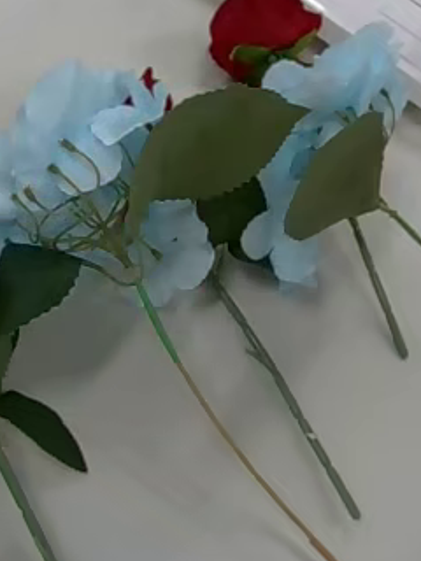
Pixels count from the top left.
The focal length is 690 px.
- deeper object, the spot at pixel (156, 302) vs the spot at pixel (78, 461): the spot at pixel (156, 302)
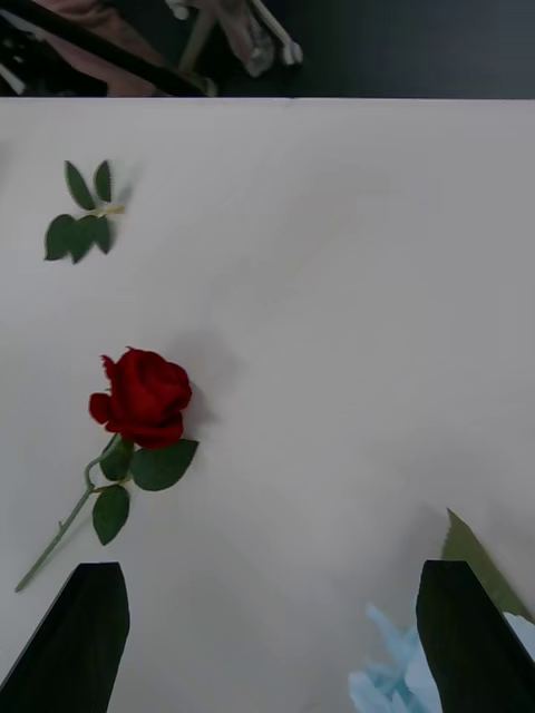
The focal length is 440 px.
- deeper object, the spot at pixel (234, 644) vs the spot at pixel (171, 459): the spot at pixel (171, 459)
